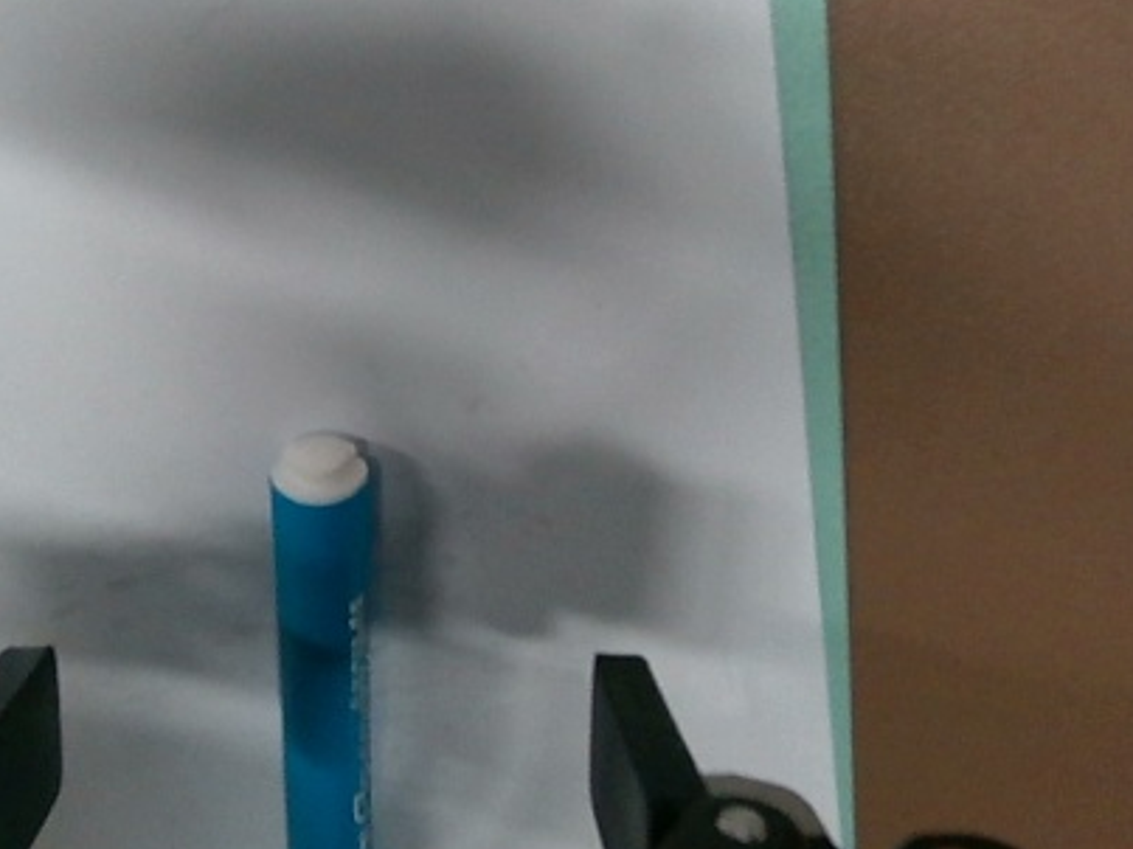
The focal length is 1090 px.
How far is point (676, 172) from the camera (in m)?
0.163
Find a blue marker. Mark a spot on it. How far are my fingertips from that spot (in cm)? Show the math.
Where the fingertips would meet: at (334, 696), depth ≈ 16.4 cm
Blue marker: at (327, 718), depth ≈ 17.9 cm
Forward = object depth - fingertip depth = 17.9 - 16.4 = 1.5 cm
Right of the fingertips ≈ -0.2 cm
Down from the fingertips ≈ 0.9 cm
Straight-line distance = √(forward² + right² + down²) = √(1.5² + (-0.2)² + 0.9²) = 1.8 cm
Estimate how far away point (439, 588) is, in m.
0.186
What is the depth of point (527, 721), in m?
0.195
